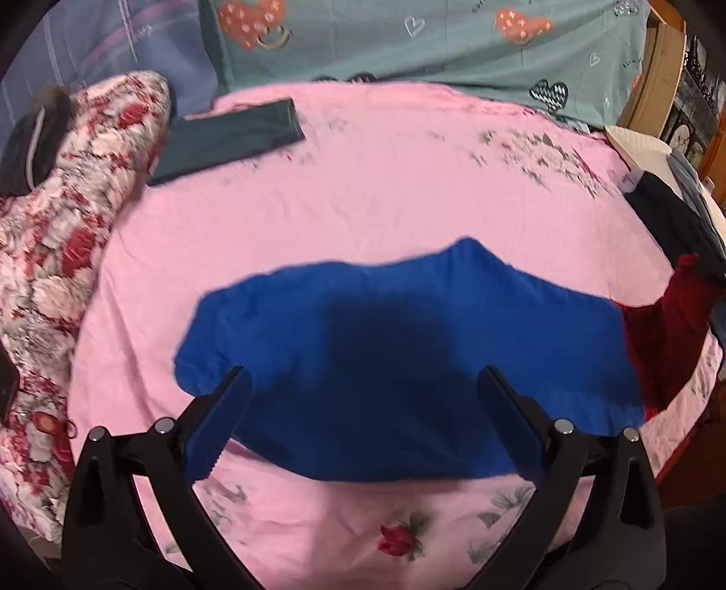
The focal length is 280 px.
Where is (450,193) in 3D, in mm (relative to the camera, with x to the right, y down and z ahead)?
(114, -123, 335)

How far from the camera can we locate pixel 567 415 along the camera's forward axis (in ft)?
0.573

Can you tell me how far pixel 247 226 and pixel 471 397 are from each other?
0.286 meters

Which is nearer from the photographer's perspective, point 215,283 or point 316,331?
point 316,331

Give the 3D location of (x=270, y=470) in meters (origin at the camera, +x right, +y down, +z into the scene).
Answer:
(-0.066, 0.131, 0.162)

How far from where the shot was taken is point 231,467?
0.520 feet

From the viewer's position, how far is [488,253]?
242mm

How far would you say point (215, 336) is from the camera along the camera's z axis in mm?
177

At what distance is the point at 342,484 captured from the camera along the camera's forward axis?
0.525 feet

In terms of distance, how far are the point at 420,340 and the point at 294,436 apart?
0.116 meters

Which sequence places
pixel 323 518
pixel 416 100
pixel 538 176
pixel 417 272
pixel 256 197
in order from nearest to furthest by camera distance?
pixel 323 518
pixel 417 272
pixel 256 197
pixel 538 176
pixel 416 100

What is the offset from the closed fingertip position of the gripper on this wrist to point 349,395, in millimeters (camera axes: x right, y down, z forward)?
(-9, 37, 48)

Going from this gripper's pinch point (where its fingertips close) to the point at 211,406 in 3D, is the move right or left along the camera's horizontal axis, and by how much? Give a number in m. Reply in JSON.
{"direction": "left", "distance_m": 0.050}

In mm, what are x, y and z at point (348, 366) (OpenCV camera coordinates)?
(-10, 55, 192)

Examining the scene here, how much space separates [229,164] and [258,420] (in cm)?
37.1

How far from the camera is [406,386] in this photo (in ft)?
0.620

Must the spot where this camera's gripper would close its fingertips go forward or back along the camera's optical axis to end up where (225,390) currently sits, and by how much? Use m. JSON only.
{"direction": "back", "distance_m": 0.043}

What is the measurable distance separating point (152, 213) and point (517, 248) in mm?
493

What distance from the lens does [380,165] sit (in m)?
0.360

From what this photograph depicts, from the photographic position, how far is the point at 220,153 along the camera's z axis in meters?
0.351

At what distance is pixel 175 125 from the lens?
15.29 inches

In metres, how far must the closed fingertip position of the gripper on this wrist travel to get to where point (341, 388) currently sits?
0.062

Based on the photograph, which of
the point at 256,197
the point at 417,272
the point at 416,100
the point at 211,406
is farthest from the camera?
the point at 416,100

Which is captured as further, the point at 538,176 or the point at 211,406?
the point at 538,176

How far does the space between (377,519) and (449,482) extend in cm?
5.8

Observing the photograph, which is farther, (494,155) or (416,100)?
(416,100)

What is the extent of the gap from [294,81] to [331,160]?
12.54 inches
